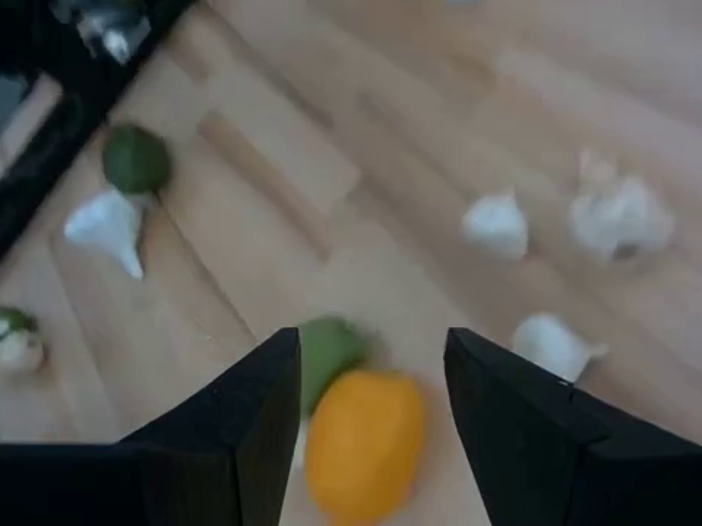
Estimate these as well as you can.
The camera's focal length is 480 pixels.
1. closer to camera: the orange fruit located at x=366, y=437 or the green fruit located at x=135, y=155?
the orange fruit
2. How wide is the green fruit located at x=135, y=155, so I know how far to open the claw?
5.4 cm
3. open gripper how much for the small whitish bulb located at x=493, y=221?
3.2 cm
4. If you measured straight from the orange fruit located at x=366, y=437 to the green fruit located at x=135, y=155 with a ruler, what would you get?
30.1 cm
